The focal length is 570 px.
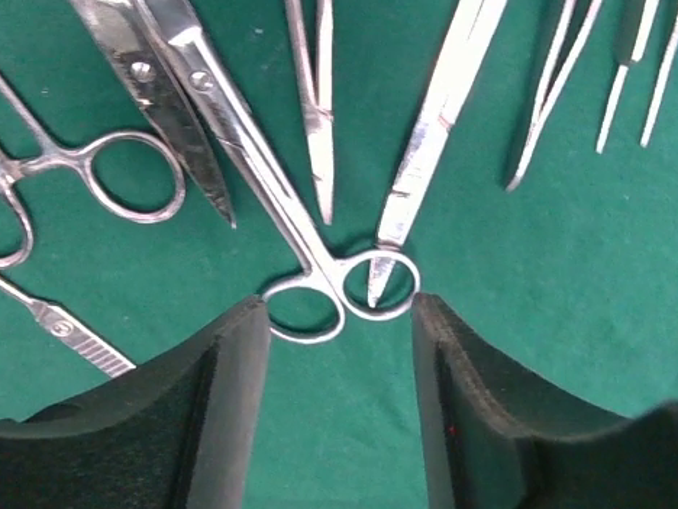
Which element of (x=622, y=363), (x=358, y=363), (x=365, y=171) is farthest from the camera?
(x=622, y=363)

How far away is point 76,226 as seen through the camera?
157 millimetres

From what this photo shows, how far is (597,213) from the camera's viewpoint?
0.19 metres

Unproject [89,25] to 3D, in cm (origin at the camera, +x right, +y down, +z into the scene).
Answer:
(-5.5, -5.0, 12.4)

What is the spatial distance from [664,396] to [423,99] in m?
0.22

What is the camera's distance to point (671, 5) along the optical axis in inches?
5.61

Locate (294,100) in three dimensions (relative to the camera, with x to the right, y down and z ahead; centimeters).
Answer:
(-1.1, -3.9, 14.4)

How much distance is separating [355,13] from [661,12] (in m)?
0.08

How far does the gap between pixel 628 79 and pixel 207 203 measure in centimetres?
12.4

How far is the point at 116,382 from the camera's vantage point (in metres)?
0.09

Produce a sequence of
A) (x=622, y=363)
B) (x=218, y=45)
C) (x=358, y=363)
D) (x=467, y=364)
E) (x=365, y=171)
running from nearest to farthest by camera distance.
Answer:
1. (x=467, y=364)
2. (x=218, y=45)
3. (x=365, y=171)
4. (x=358, y=363)
5. (x=622, y=363)

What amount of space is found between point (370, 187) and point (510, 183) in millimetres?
43

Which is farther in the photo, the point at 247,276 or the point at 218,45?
the point at 247,276

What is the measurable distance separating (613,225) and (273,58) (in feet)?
0.43

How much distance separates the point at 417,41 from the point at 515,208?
0.07m

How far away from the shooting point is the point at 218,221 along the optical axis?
0.16 m

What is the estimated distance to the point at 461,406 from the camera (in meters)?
0.07

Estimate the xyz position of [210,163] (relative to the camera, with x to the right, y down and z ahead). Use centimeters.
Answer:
(-3.4, -2.4, 15.0)

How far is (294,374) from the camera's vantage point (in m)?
0.21

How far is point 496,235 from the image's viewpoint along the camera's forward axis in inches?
7.32

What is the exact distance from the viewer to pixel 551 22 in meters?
0.14

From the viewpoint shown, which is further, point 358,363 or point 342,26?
point 358,363

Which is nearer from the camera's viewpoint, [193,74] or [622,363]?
[193,74]
